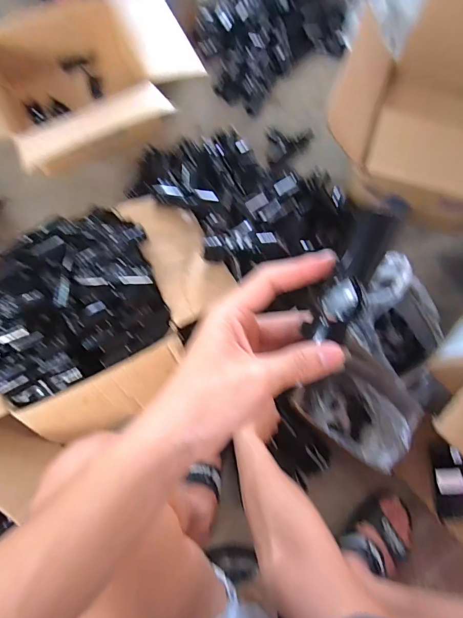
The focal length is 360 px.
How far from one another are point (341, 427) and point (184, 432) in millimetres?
608

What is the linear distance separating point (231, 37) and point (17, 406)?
3.318ft

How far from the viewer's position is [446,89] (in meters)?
0.921

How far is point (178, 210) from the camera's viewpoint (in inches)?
28.37

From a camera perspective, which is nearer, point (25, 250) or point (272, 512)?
point (272, 512)

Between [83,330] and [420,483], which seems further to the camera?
[420,483]

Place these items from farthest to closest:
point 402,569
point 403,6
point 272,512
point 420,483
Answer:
point 403,6
point 420,483
point 402,569
point 272,512

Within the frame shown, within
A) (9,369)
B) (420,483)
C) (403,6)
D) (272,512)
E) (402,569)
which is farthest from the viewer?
(403,6)

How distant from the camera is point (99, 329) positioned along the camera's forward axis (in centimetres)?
62.0

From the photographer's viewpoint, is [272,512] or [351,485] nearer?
[272,512]

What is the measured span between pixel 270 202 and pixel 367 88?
33.7 cm

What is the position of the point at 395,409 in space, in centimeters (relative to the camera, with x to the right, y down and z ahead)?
(29.9, 18.3, 65.2)

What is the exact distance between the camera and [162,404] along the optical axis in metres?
0.224

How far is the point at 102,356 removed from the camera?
621mm

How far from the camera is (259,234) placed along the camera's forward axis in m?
0.655

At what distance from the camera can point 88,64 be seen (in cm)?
95.1

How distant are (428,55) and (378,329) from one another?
729mm

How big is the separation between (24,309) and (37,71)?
711 millimetres

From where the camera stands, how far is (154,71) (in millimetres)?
804

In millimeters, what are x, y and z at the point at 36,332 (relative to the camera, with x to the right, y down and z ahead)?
(-317, 38, 581)

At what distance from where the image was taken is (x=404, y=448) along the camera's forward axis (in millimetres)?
627

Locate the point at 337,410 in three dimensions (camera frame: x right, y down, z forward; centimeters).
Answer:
(22.0, 21.1, 74.4)

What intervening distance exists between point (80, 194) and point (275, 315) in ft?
2.734
